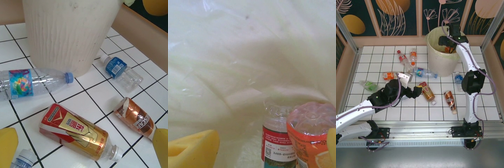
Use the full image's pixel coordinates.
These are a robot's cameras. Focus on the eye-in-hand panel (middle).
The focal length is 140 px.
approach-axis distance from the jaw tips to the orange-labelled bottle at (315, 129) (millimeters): 39
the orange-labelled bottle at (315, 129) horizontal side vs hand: right
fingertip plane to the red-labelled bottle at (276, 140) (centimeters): 7.1
